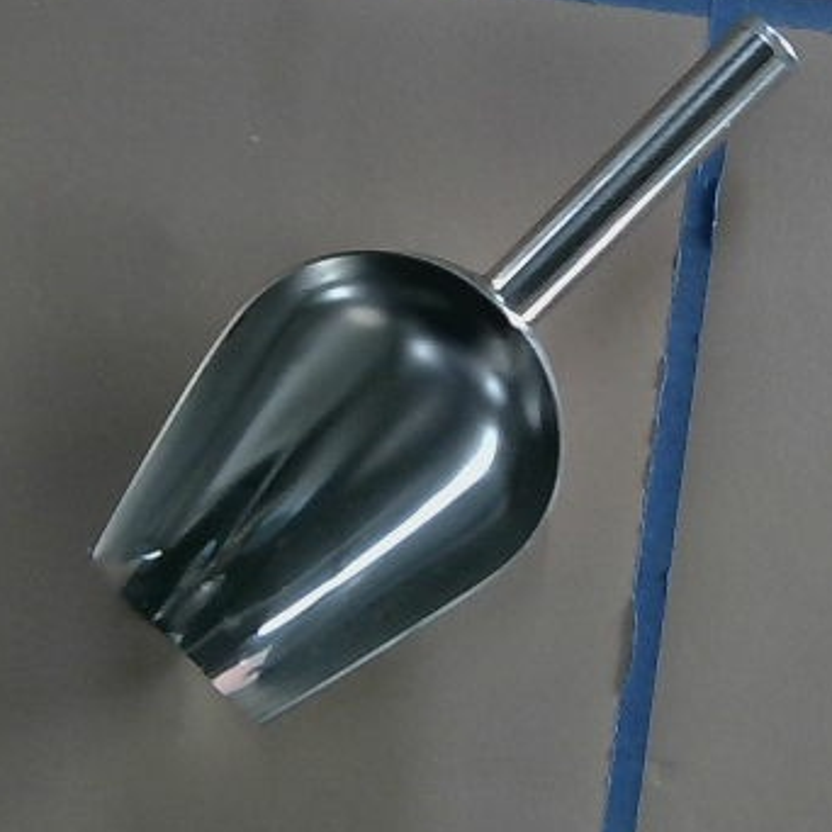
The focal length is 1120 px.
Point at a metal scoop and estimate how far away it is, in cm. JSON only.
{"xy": [351, 463], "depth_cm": 30.6}
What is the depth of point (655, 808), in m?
0.340
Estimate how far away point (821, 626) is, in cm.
33.7
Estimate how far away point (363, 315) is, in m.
0.297
